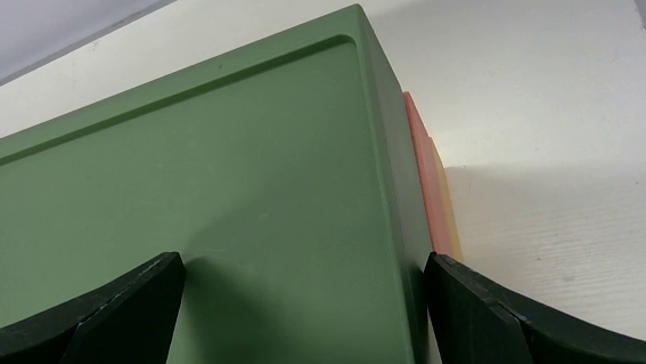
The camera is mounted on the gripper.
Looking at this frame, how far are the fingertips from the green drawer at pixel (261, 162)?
Around 3.6 cm to the green drawer at pixel (261, 162).
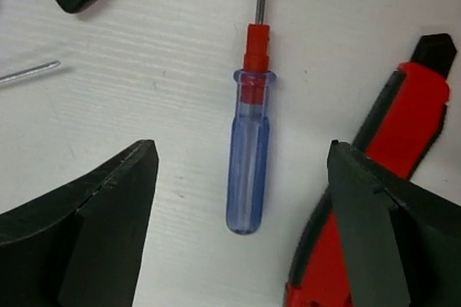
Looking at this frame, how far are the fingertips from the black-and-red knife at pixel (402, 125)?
Around 9.2 cm to the black-and-red knife at pixel (402, 125).
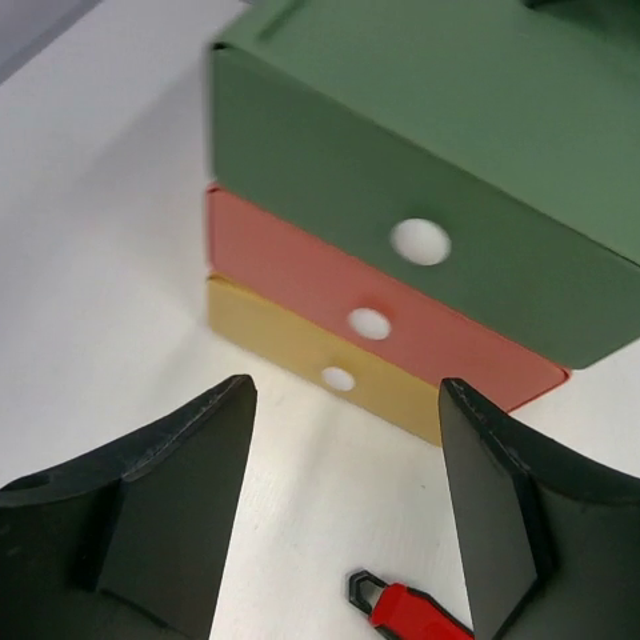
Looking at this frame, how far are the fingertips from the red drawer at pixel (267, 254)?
Around 12.2 cm to the red drawer at pixel (267, 254).
